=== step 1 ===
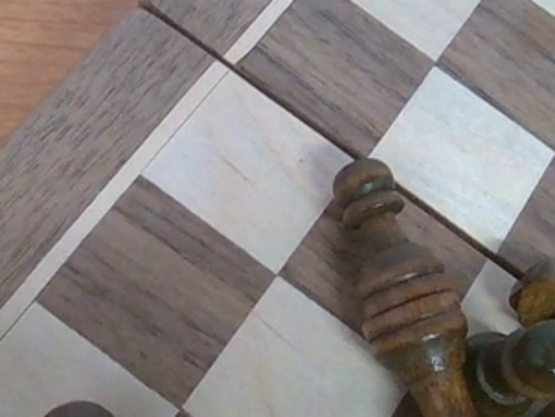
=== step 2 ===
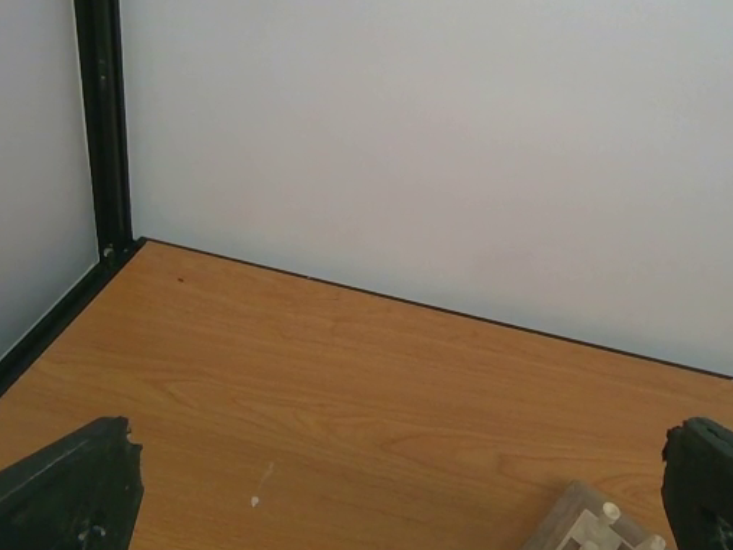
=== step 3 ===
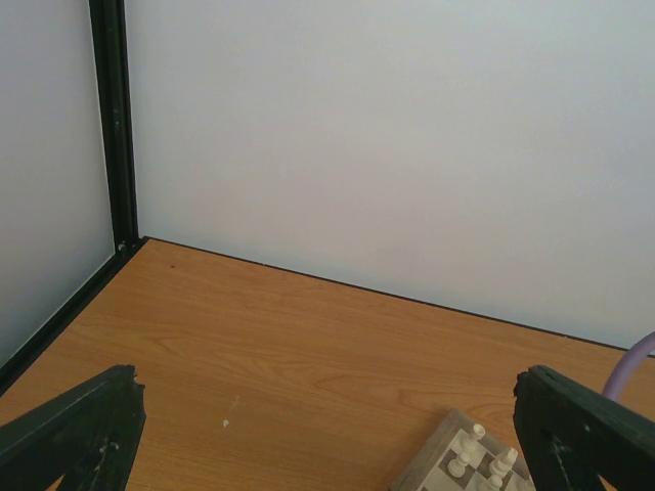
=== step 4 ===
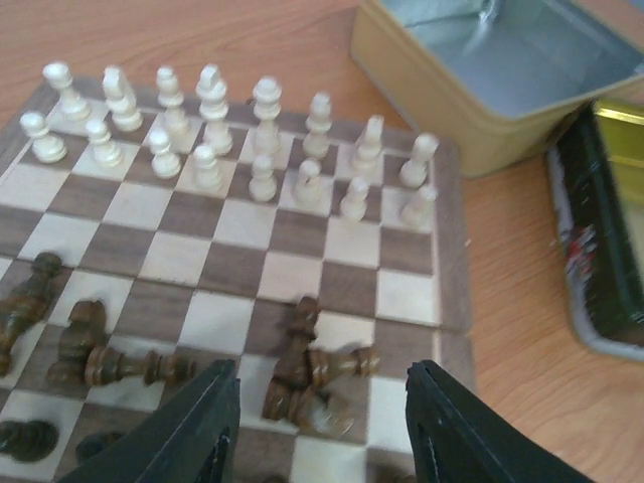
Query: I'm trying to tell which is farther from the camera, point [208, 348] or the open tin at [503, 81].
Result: the open tin at [503, 81]
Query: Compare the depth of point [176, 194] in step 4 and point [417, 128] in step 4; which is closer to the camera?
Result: point [176, 194] in step 4
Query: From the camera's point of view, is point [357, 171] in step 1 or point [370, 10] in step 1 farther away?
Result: point [370, 10] in step 1
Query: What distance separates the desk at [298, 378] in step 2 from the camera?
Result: ~545 mm
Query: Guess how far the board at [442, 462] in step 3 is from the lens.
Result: ~412 mm
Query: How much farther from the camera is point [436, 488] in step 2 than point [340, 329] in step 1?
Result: 345 mm
